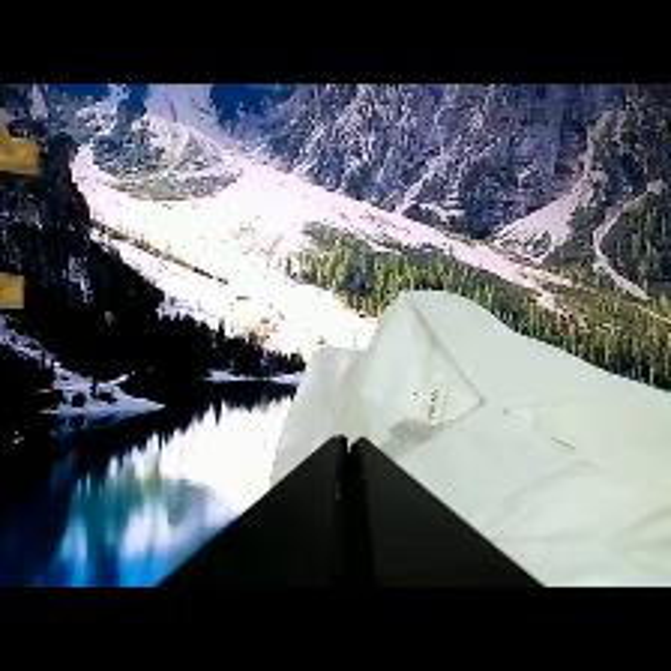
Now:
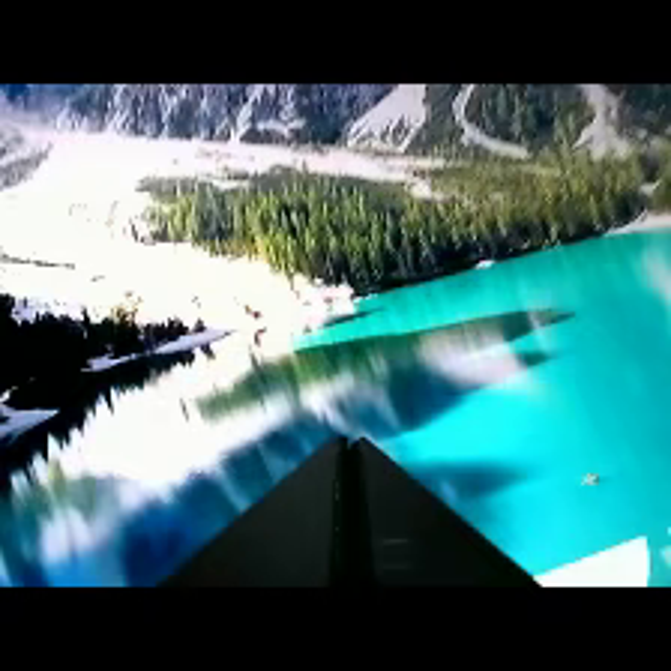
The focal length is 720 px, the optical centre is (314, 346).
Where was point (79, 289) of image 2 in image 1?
[224, 303]
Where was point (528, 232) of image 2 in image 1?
[629, 366]
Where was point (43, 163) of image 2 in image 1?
[231, 185]
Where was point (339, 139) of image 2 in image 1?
[488, 237]
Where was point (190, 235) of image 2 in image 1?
[334, 283]
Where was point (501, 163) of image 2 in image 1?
[621, 297]
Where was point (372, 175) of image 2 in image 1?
[507, 276]
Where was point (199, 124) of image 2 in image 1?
[372, 189]
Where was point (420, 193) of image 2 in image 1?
[544, 304]
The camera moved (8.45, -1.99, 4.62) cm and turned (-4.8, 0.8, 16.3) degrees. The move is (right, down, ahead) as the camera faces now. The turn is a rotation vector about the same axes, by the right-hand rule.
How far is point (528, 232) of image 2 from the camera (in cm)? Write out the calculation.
In image 1: (629, 366)
Lens distortion: small
Without the rotation = (629, 366) rotated by (4.8, -0.8, -16.3) degrees = (604, 219)
Shift in x = 604 − 528 = 76 px
Pixels from centre = 604 − 314 = 290 px
Depth = (focal length × move right − pixels from centre × move ahead) ÷ shift = (720 × 8.45 − 290 × 4.62) ÷ 76 = (6084 − 1339.8) ÷ 76 = 4744.2 ÷ 76 = 62.4 cm
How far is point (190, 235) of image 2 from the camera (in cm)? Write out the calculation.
In image 1: (334, 283)
Lens distortion: small
Without the rotation = (334, 283) rotated by (4.8, -0.8, -16.3) degrees = (297, 221)
Shift in x = 297 − 190 = 107 px
Pixels from centre = 297 − 314 = -17 px
Depth = (focal length × move right − pixels from centre × move ahead) ÷ shift = (720 × 8.45 − (-17) × 4.62) ÷ 107 = (6084 − (-78.54)) ÷ 107 = 6162.54 ÷ 107 = 57.6 cm
